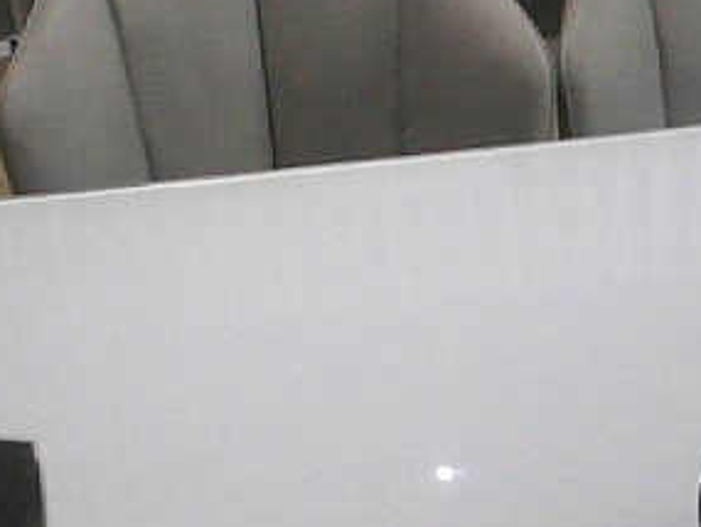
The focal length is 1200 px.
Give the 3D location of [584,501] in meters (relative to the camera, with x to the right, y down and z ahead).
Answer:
(0.098, 0.100, 0.506)

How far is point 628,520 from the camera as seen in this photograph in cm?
49.1

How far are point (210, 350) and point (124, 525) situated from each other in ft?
0.480

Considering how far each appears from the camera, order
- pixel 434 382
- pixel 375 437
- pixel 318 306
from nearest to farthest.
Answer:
pixel 375 437 → pixel 434 382 → pixel 318 306

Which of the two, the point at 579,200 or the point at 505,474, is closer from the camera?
the point at 505,474

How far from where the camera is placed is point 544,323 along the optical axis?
645 millimetres

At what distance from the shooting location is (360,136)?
3.736 feet

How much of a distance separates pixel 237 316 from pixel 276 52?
1.680ft

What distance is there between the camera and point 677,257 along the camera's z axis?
0.704 meters

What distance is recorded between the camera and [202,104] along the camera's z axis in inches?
44.06

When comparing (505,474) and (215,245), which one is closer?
(505,474)

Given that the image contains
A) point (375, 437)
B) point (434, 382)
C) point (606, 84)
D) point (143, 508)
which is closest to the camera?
point (143, 508)

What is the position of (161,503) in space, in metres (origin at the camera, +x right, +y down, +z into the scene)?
(-0.082, 0.104, 0.530)

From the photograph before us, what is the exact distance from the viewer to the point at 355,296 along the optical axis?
27.17 inches

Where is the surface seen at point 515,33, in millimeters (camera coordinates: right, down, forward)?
(146, -203, 1059)

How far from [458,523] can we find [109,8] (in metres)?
0.708

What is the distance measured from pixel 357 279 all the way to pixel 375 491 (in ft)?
0.673

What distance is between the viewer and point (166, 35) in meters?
1.095

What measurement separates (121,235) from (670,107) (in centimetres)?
60.6

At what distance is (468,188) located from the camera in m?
0.820

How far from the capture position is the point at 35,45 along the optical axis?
3.358 feet

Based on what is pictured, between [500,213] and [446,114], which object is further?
[446,114]

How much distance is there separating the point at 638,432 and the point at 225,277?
28.0cm
